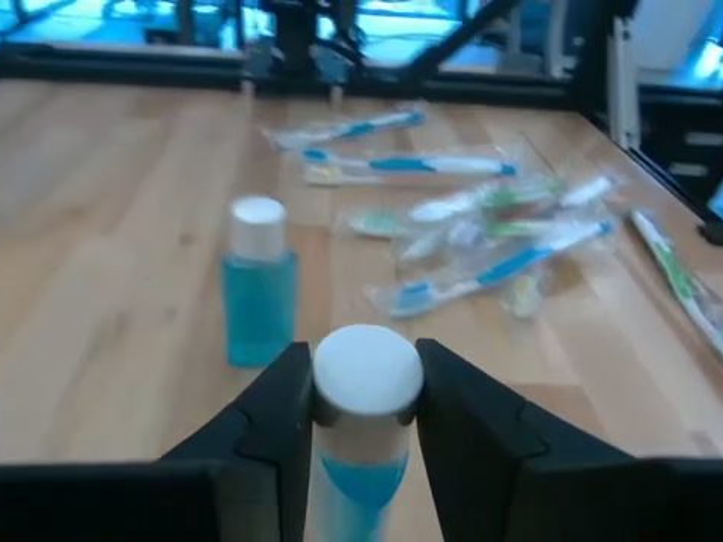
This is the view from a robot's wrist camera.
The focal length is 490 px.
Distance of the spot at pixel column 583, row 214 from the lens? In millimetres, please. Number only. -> 403
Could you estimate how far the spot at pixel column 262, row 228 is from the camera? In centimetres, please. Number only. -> 20.3
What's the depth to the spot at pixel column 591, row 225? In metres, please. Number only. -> 0.368
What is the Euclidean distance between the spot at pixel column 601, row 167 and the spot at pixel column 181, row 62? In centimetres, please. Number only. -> 50.6
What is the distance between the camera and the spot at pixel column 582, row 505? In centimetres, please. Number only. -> 4.9
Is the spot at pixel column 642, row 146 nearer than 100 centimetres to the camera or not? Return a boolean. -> True
